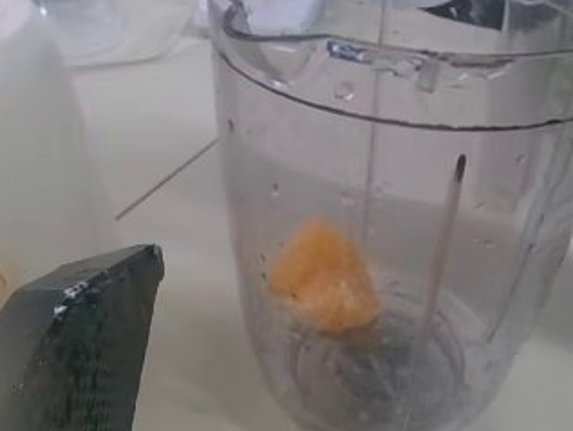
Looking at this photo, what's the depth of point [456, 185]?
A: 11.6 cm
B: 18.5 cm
B: 18.5 cm
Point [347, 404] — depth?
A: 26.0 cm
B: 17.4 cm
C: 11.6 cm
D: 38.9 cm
A: 26.0 cm
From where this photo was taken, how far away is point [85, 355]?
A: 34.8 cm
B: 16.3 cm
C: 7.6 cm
C: 7.6 cm
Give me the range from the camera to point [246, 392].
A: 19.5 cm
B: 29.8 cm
B: 29.8 cm
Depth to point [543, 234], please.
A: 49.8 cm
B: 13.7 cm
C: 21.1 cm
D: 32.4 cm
C: 21.1 cm
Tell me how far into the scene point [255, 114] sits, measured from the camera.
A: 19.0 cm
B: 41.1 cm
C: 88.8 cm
A: 19.0 cm
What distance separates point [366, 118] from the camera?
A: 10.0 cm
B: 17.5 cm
B: 17.5 cm
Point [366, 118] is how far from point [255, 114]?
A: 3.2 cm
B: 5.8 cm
A: 3.2 cm
